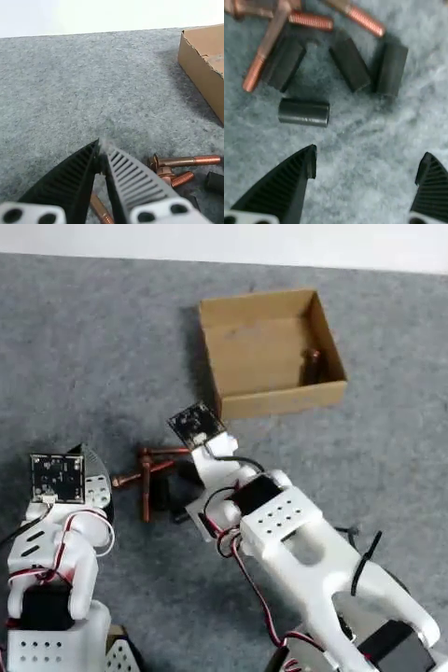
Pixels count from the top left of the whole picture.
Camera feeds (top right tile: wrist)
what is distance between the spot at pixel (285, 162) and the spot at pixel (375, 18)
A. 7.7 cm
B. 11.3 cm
B. 11.3 cm
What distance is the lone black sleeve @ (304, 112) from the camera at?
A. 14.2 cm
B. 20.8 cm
A. 14.2 cm
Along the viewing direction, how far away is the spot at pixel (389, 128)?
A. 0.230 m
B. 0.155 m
B. 0.155 m
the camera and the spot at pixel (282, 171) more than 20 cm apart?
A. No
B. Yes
A. No
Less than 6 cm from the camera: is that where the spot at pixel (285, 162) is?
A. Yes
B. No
B. No
